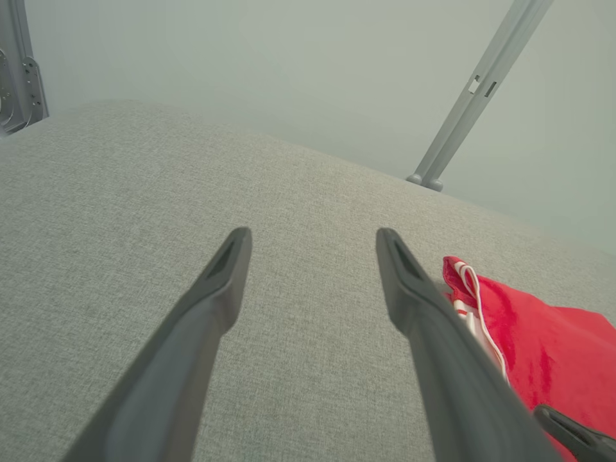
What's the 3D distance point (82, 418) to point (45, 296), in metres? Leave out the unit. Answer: 0.082
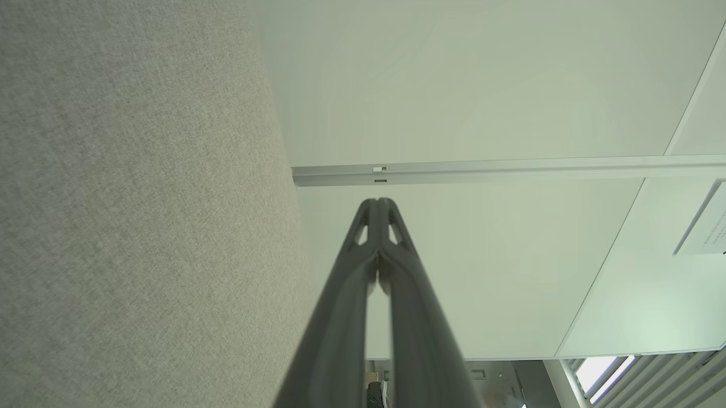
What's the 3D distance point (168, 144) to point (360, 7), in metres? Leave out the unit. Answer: 0.455
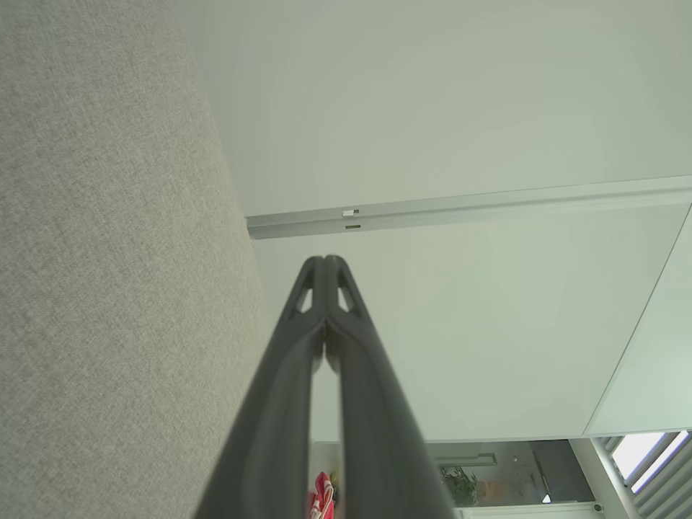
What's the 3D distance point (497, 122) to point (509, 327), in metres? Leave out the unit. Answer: 0.491
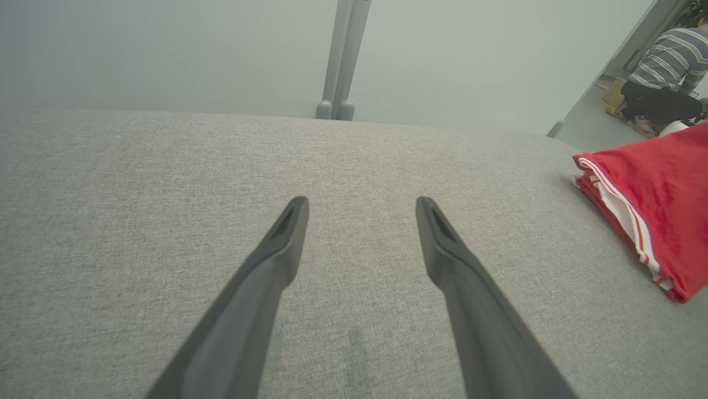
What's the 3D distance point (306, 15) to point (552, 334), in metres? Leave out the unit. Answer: 0.597
